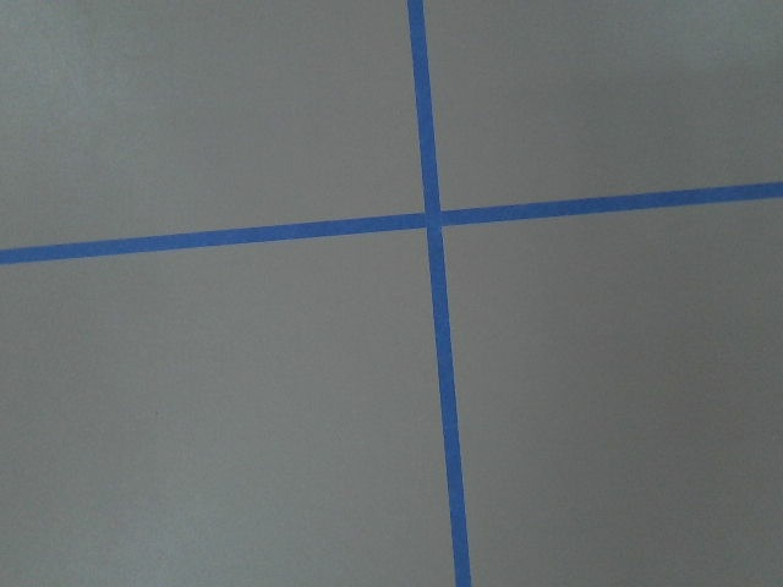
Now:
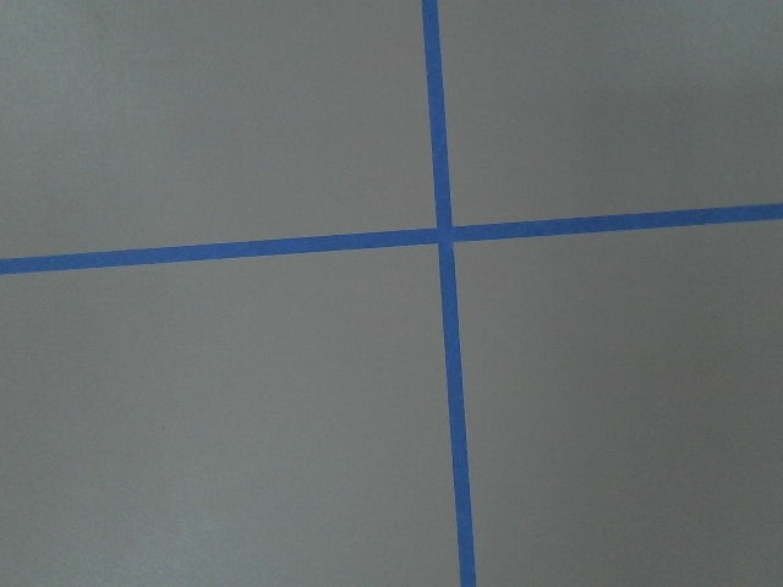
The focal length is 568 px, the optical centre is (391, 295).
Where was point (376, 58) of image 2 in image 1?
[362, 46]
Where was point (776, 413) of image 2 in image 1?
[763, 390]
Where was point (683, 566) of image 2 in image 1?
[675, 544]
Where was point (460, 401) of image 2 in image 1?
[451, 383]
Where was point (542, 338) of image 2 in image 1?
[531, 319]
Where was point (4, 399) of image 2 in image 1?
out of view
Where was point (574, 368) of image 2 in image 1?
[563, 349]
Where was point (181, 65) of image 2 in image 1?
[171, 56]
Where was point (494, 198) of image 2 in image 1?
[481, 182]
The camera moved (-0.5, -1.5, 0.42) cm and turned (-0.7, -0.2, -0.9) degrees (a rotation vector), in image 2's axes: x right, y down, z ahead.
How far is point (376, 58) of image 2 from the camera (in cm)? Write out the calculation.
Same point in image 1: (362, 46)
Lens distortion: small
With the camera's turn undone = (362, 46) rotated by (0.7, 0.2, 0.9) degrees = (368, 37)
Disparity in y = 37 - 58 = -21 px
Pixels from centre = 37 - 295 = -258 px
Depth = (focal length * move down - pixels from centre * move ahead) / disparity = (568 * (-1.5) - (-258) * 0.42) / (-21) = (-852 - (-108.36)) / (-21) = -743.64 / (-21) = 35.4 cm
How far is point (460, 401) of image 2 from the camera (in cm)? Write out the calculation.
Same point in image 1: (451, 383)
Lens distortion: small
With the camera's turn undone = (451, 383) rotated by (0.7, 0.2, 0.9) degrees = (452, 377)
Disparity in y = 377 - 401 = -24 px
Pixels from centre = 377 - 295 = 82 px
Depth = (focal length * move down - pixels from centre * move ahead) / disparity = (568 * (-1.5) - 82 * 0.42) / (-24) = (-852 - 34.44) / (-24) = -886.44 / (-24) = 36.9 cm
